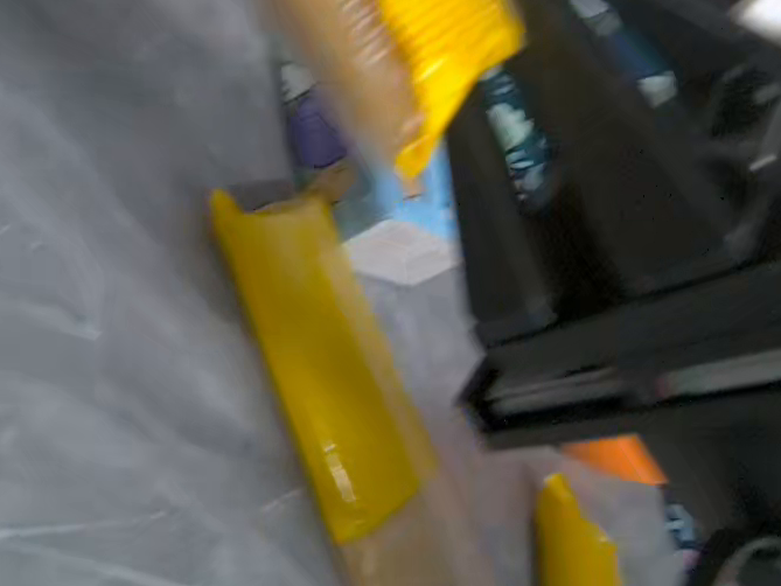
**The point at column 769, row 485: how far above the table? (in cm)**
19.0 centimeters

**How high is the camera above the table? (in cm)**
21.8 centimeters

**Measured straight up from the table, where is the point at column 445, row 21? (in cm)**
18.3 centimeters

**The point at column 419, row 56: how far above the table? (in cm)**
17.9 centimeters

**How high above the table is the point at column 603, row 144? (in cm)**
19.4 centimeters

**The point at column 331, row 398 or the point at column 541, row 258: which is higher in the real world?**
The point at column 541, row 258

